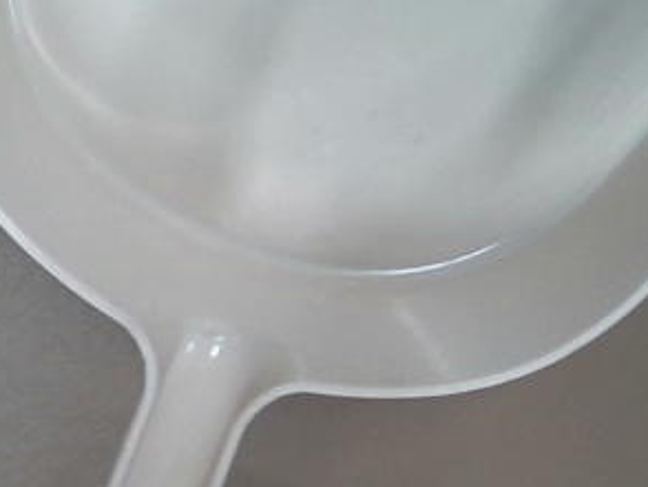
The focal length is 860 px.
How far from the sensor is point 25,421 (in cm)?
28.9

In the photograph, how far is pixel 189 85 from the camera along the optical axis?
26.0cm

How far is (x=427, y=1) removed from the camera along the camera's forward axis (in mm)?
260

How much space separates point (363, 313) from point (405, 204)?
3.6 cm

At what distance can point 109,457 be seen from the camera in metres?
0.296

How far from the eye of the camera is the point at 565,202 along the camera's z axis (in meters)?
0.282

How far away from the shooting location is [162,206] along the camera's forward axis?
0.880 ft

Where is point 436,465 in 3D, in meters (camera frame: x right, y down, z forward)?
(0.040, 0.080, 0.308)

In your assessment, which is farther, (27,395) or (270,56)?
(27,395)

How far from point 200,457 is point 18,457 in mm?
87

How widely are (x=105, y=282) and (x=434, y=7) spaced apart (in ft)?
0.401

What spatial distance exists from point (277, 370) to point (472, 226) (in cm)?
8.2

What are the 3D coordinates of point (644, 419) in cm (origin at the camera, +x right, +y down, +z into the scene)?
(11.1, 6.2, 30.8)

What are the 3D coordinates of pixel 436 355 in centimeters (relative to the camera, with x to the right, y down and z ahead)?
(3.2, 3.3, 25.4)

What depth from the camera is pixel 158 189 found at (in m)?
0.267

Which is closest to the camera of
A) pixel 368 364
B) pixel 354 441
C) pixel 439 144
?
pixel 368 364

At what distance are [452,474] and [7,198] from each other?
0.609ft

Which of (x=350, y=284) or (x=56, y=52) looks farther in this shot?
(x=350, y=284)

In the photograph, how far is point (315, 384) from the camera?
23.8cm

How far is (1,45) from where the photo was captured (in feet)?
0.804

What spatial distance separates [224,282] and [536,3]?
0.119 meters

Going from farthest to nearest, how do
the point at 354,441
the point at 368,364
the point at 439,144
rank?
the point at 354,441 → the point at 439,144 → the point at 368,364

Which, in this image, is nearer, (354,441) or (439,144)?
(439,144)
